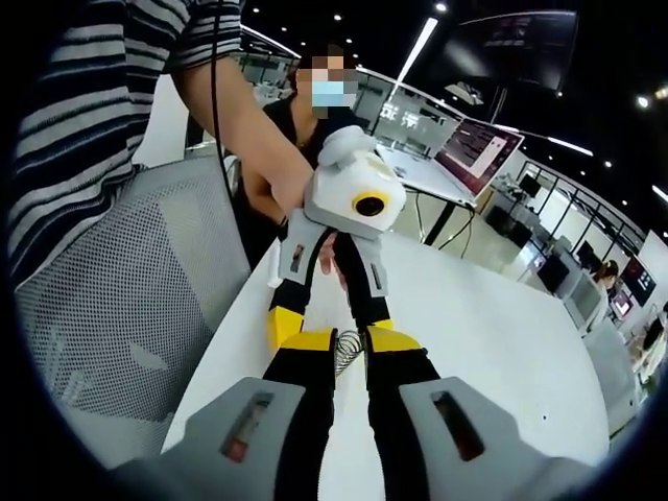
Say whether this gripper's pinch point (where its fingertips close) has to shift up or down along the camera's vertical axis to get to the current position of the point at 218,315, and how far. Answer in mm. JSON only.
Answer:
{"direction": "down", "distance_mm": 37}

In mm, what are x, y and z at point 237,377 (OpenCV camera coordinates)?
(-111, 144, 179)

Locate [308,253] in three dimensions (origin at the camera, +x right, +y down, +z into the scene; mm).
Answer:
(-27, 10, 171)

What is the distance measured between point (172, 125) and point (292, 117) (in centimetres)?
213.0

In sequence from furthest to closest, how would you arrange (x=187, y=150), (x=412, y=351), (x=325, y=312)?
(x=187, y=150) → (x=325, y=312) → (x=412, y=351)

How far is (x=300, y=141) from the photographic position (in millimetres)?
712

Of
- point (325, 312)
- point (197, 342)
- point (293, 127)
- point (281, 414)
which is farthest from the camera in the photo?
point (293, 127)

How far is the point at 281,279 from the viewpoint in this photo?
15.4cm

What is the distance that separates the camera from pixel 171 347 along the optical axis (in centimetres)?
15.8

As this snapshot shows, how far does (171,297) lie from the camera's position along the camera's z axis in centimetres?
16.9

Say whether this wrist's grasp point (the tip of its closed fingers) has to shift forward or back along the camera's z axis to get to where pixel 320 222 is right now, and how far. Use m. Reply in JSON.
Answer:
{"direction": "forward", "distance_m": 0.055}

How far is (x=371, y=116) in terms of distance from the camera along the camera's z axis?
4.56 metres

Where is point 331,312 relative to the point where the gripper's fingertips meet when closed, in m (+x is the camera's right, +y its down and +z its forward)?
(-0.021, 0.041, 0.176)

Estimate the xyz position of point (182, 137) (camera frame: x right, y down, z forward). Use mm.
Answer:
(-1844, -1172, 1830)

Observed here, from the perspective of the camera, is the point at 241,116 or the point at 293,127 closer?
the point at 241,116

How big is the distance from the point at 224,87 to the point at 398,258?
1.489 feet

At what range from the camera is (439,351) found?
298 millimetres

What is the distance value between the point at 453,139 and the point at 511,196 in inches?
170.88

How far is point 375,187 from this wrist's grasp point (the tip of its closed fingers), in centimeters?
10.5

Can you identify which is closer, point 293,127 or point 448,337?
point 448,337

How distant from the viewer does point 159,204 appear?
153mm

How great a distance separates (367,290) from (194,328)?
0.658 feet

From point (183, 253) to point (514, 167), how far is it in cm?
596.4

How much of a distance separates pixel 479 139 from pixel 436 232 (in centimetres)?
42.9

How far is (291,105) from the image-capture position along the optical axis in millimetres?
647

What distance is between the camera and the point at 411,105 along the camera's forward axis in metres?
4.23

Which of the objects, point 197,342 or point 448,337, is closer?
point 197,342
